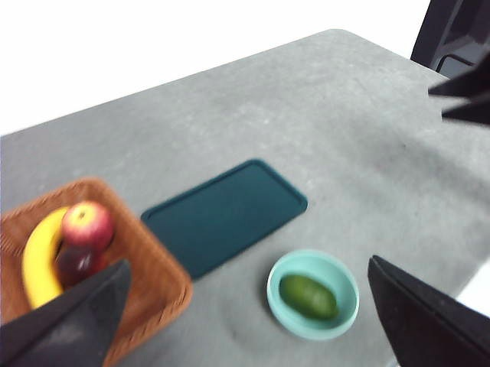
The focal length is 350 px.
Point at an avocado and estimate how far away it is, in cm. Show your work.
Position in the image: (307, 296)
Edge pixels: (298, 312), (319, 282)
Apparent span = √((319 − 298)² + (312 − 282)²) = 37 px
True span ≈ 4.8 cm
Distance from the camera = focal length × true span / apparent span = 350 × 4.8 / 37 = 45.4 cm
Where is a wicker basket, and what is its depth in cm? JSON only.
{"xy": [161, 292], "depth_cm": 48.5}
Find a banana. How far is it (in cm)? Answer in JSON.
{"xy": [43, 287], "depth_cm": 44.9}
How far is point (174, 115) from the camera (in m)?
0.799
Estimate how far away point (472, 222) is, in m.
0.619
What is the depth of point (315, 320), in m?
0.463
